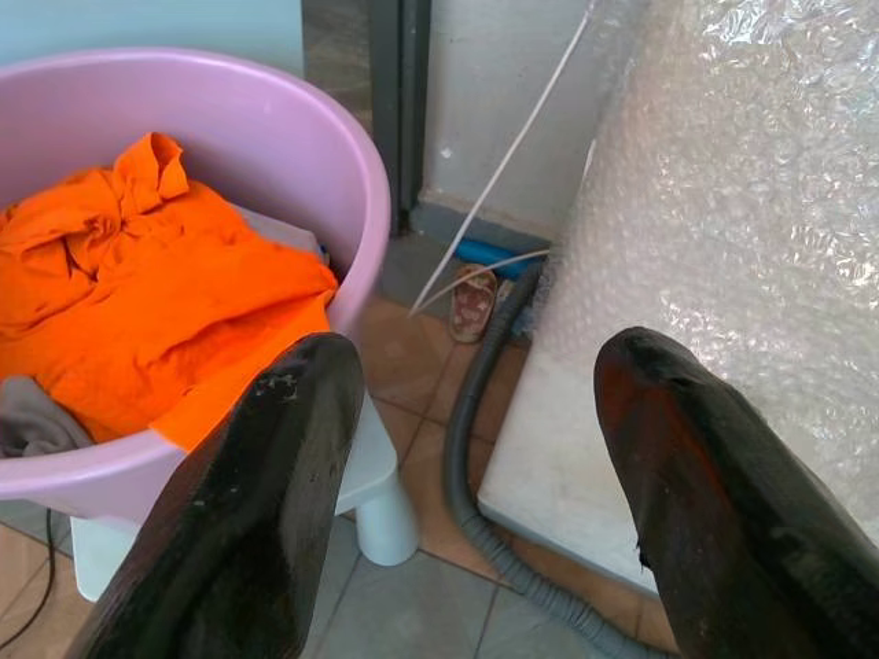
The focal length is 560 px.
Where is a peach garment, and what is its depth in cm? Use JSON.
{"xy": [147, 305], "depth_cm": 33.3}
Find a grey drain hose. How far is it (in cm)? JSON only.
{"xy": [526, 582], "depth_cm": 76.4}
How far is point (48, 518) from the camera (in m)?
0.794
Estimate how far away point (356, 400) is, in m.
0.104
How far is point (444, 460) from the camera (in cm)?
86.0
